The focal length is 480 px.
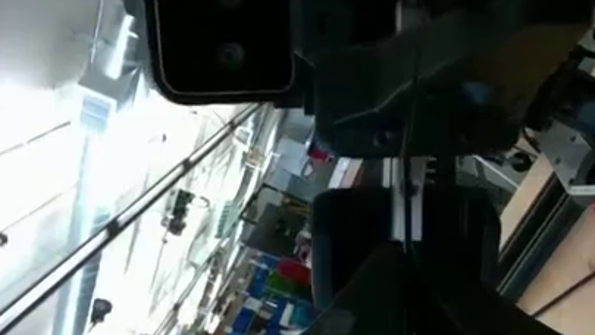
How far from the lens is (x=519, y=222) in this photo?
55.6cm

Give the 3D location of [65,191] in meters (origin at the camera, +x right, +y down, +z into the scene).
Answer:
(-1.853, 0.199, 4.109)

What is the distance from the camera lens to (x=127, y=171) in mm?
4279

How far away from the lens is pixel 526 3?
6.5 centimetres

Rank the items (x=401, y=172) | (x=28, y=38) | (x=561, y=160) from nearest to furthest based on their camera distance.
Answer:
1. (x=401, y=172)
2. (x=561, y=160)
3. (x=28, y=38)

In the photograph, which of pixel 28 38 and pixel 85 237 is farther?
pixel 85 237

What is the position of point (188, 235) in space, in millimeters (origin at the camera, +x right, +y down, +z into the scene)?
(-1024, 658, 4733)

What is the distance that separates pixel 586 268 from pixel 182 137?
182.69 inches

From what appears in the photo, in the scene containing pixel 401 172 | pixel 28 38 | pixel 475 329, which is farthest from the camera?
pixel 28 38

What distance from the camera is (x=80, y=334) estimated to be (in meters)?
4.185

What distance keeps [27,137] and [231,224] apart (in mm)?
1842

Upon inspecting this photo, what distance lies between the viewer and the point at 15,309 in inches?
119.91

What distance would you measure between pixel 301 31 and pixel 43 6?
3.759 metres

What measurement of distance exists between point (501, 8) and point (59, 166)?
4.320m

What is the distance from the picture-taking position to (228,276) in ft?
15.255

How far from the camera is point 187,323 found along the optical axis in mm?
4628

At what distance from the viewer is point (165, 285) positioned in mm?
4710

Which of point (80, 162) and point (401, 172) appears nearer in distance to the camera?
point (401, 172)

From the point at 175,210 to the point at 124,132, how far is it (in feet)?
3.153

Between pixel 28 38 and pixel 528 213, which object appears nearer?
pixel 528 213

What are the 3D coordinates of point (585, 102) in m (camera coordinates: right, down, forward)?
(0.271, -0.062, 0.416)

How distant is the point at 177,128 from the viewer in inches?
186.56
